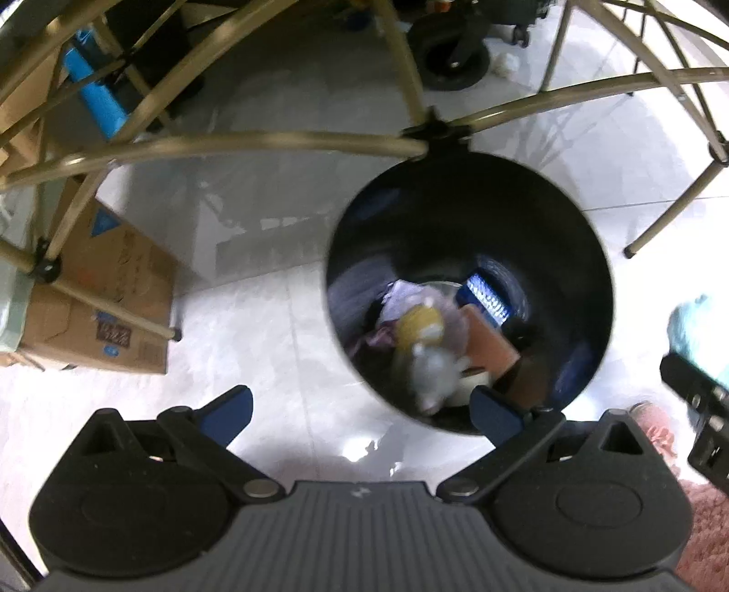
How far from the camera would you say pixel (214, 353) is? roughly 20.3in
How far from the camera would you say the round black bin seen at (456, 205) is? roughly 12.6in
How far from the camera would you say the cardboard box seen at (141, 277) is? roughly 18.2in
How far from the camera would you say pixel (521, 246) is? roughly 12.7in
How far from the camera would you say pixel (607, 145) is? roughly 21.9in
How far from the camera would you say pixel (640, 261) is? roughly 18.8in
